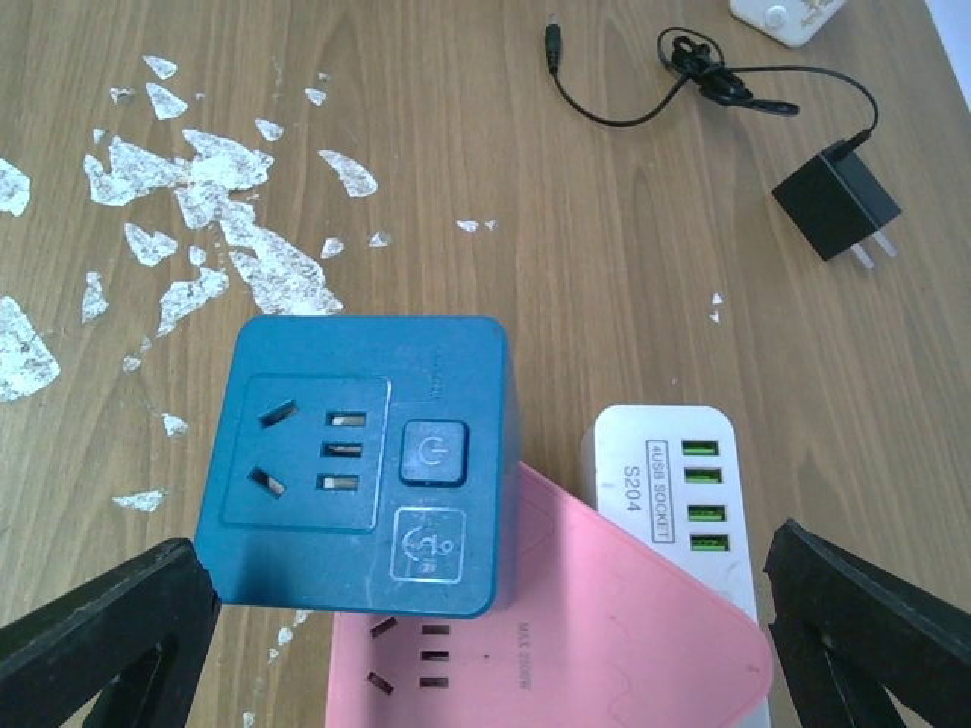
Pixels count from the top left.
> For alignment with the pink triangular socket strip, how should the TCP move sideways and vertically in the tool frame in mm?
right 31 millimeters / down 59 millimeters
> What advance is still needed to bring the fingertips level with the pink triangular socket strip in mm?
35 millimeters
